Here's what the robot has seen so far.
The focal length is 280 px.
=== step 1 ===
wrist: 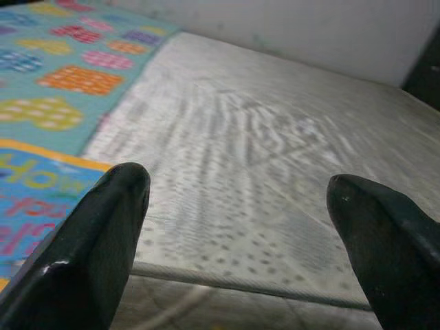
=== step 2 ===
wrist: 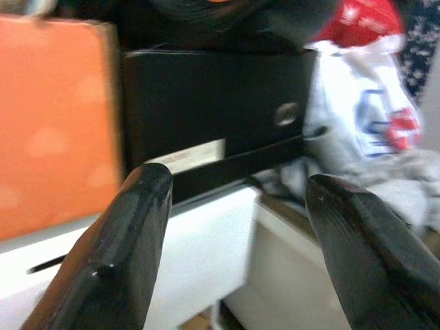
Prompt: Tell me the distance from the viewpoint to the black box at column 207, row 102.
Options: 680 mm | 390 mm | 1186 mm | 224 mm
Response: 224 mm

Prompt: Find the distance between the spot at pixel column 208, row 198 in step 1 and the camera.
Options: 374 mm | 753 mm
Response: 374 mm

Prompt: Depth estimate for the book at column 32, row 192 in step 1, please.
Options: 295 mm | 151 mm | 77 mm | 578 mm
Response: 295 mm

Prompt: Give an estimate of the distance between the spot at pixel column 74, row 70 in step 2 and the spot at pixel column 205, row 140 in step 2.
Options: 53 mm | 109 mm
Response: 109 mm

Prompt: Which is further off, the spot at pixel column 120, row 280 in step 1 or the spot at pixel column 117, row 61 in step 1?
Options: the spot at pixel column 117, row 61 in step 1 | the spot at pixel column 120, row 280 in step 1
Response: the spot at pixel column 117, row 61 in step 1

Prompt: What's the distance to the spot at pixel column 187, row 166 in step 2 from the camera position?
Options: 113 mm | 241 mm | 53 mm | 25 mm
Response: 241 mm

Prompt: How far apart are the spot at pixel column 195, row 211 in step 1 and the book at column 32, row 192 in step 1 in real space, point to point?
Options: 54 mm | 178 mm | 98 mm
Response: 178 mm

